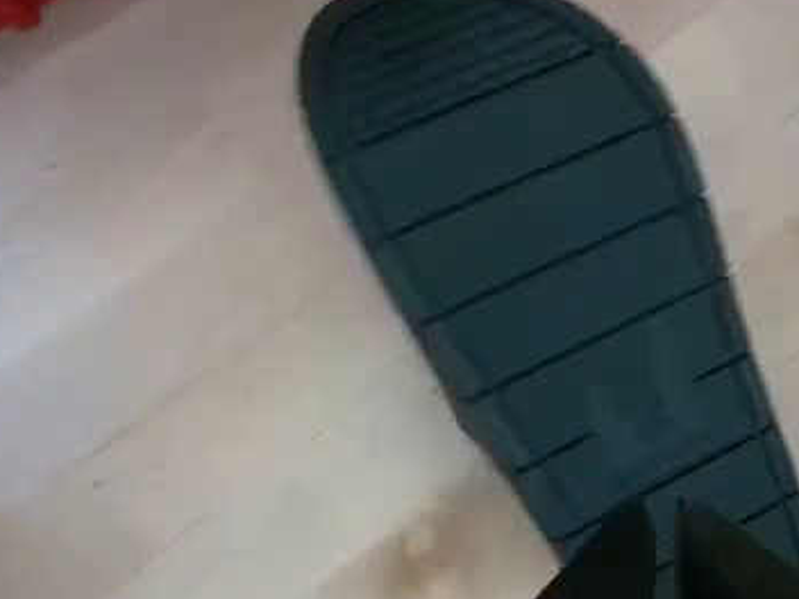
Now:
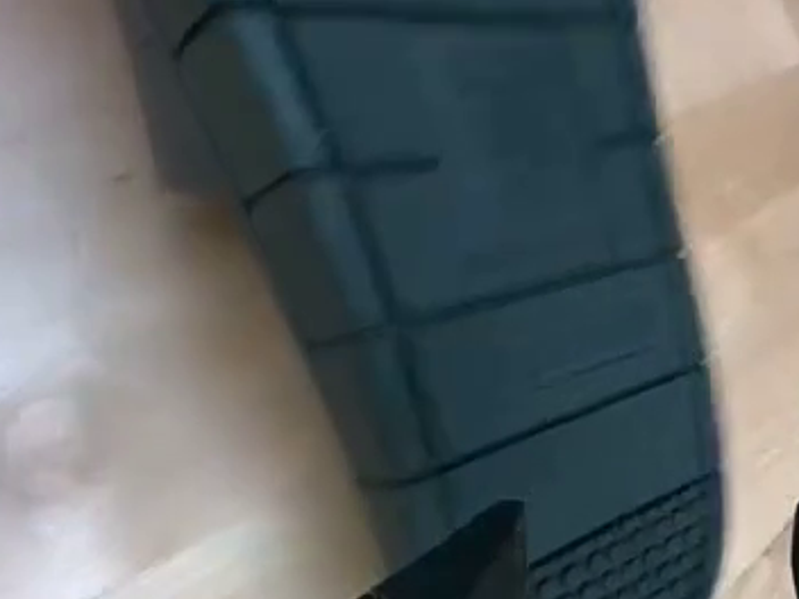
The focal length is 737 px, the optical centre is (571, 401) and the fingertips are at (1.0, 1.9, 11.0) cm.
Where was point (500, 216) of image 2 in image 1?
[630, 448]
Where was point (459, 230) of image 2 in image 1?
[607, 466]
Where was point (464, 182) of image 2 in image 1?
[609, 436]
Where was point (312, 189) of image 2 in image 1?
[527, 474]
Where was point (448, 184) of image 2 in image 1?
[598, 443]
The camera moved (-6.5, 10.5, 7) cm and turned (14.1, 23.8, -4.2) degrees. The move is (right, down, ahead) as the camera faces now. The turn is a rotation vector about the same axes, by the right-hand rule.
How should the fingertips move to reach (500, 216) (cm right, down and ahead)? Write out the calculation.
In image 1: (630, 448)
Lens distortion: small
With the camera's turn undone = (630, 448) rotated by (-14.1, -23.8, 4.2) degrees = (296, 641)
Disparity in y = 641 - 216 = 425 px
Pixels from centre = 641 - 401 = 240 px
Depth = (focal length × move down - pixels from centre × move ahead) / disparity = (737 × 10.5 - 240 × 7) / 425 = (7738.5 - 1680) / 425 = 6058.5 / 425 = 14.3 cm
Right of the camera = (x - centre x) × depth / focal length = (500 - 571) × 14.3 / 737 = -1.4 cm
Down from the camera = (y - centre y) × depth / focal length = (216 - 401) × 14.3 / 737 = -3.6 cm
From the fingertips = (right, down, depth) - fingertips = (-1.4, -3.6, 14.3) - (1.0, 1.9, 11.0) = (-2.4, -5.5, 3.3) cm
Between the fingers? no
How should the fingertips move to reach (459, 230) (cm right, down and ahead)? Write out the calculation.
In image 1: (607, 466)
Lens distortion: small
With the camera's turn undone = (607, 466) rotated by (-14.1, -23.8, 4.2) degrees = (266, 662)
Disparity in y = 662 - 230 = 432 px
Pixels from centre = 662 - 401 = 261 px
Depth = (focal length × move down - pixels from centre × move ahead) / disparity = (737 × 10.5 - 261 × 7) / 432 = (7738.5 - 1827) / 432 = 5911.5 / 432 = 13.7 cm
Right of the camera = (x - centre x) × depth / focal length = (459 - 571) × 13.7 / 737 = -2.1 cm
Down from the camera = (y - centre y) × depth / focal length = (230 - 401) × 13.7 / 737 = -3.2 cm
From the fingertips = (right, down, depth) - fingertips = (-2.1, -3.2, 13.7) - (1.0, 1.9, 11.0) = (-3.1, -5.1, 2.7) cm
Between the fingers? no
